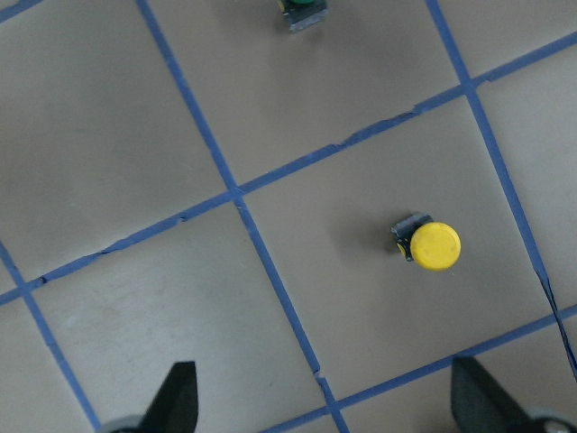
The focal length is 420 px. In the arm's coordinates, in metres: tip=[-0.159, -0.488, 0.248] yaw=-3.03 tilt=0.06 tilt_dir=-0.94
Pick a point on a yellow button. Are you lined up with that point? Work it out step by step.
Yellow button: at (435, 244)
Spot straight below the gripper: (311, 261)
Gap right in the image ≈ 0.097 m
Gap up in the image ≈ 0.024 m
Image right, in the arm's axes = (cos(yaw), sin(yaw)) = (cos(-3.03), sin(-3.03)) = (-0.994, -0.111)
Image up, in the arm's axes = (-sin(yaw), cos(yaw)) = (0.111, -0.994)
Move = gap right × image right + gap up × image up = 0.097 × (-0.994, -0.111) + 0.024 × (0.111, -0.994) = (-0.094, -0.035) m
Goal = tip + move = (-0.159, -0.488) + (-0.094, -0.035) = (-0.253, -0.523) m
Length of the move = √((-0.094)² + (-0.035)²) = 0.100 m
Lined up (within 0.02 m)? 0.100 ≥ 0.02, so no
